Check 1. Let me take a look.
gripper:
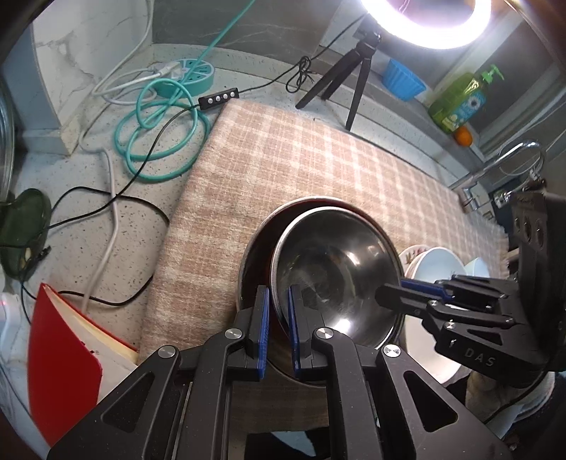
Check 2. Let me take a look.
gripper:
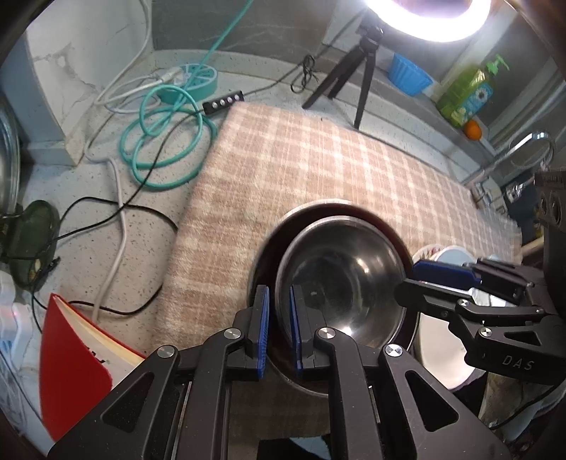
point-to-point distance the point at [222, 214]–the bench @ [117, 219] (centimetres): 13.6
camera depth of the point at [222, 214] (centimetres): 20.9
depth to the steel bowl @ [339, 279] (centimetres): 16.8
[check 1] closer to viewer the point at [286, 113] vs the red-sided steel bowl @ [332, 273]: red-sided steel bowl @ [332, 273]
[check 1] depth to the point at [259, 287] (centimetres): 11.5
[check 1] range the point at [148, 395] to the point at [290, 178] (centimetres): 24.5
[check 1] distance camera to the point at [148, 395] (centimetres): 4.4
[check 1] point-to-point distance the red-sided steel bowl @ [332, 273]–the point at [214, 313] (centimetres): 10.9
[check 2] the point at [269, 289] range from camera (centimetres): 11.5
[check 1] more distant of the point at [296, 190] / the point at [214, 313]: point at [296, 190]
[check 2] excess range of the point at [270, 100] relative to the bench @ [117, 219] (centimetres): 13.6
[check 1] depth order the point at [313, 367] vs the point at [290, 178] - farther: point at [290, 178]
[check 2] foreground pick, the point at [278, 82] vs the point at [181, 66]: point at [181, 66]
